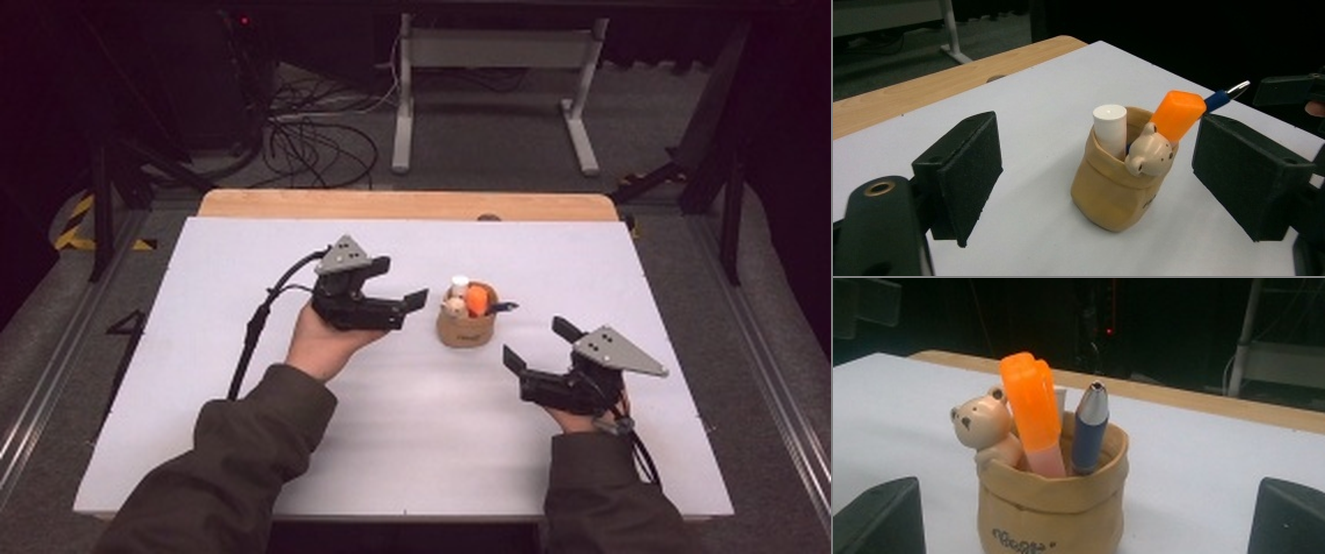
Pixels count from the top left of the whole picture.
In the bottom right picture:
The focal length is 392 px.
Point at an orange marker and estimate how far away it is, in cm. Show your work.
Location: (1033, 413)
Opposite edges: (1016, 421), (1057, 410)
Size in the image = √((1057 - 1016)² + (421 - 410)²) = 42 px
Physical size ≈ 1.8 cm
Depth = focal length × physical size / size in the image = 392 × 1.8 / 42 = 16.8 cm
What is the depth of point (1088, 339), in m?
1.895
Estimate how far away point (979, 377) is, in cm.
51.4
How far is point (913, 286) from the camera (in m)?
1.264
